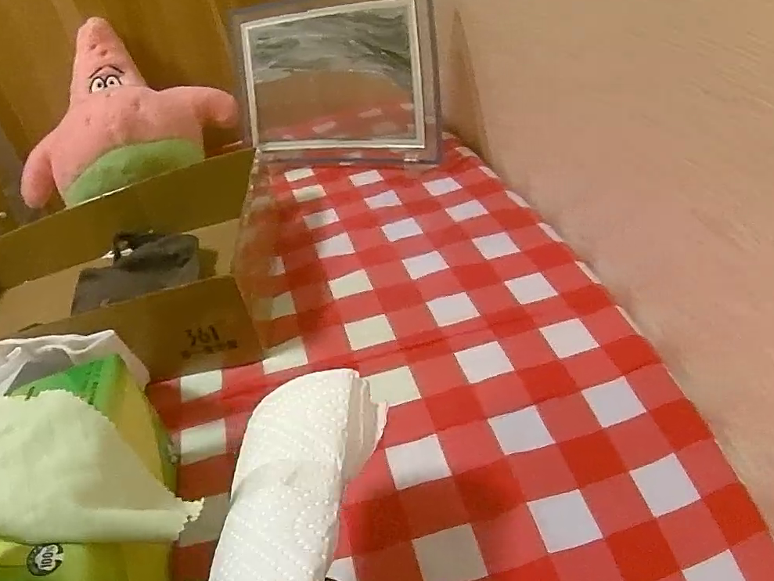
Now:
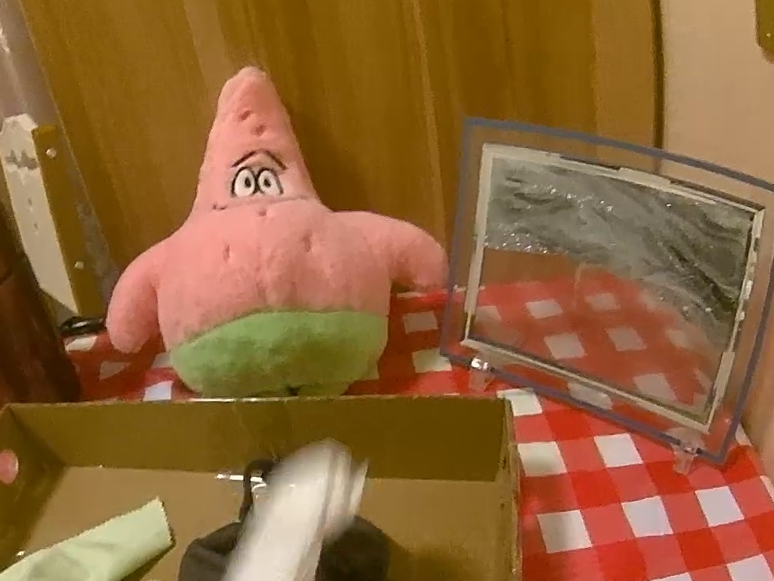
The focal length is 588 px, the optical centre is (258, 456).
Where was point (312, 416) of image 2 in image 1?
[149, 194]
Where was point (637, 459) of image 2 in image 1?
[378, 178]
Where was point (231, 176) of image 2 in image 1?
[88, 83]
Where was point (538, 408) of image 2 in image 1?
[311, 173]
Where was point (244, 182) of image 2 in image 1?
[97, 85]
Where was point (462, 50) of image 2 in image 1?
out of view
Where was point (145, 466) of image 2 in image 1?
[55, 268]
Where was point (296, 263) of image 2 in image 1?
[129, 117]
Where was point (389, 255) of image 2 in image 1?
[194, 105]
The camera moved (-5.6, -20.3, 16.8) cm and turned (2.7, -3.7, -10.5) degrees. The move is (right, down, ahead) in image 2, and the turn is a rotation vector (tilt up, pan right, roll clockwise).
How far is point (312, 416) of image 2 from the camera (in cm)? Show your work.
In image 1: (149, 194)
Lens distortion: too large to triangulate
Depth by eye ≈ 33.5 cm
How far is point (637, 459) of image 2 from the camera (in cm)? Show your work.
In image 1: (378, 178)
Lens distortion: too large to triangulate
Depth by eye ≈ 31.4 cm
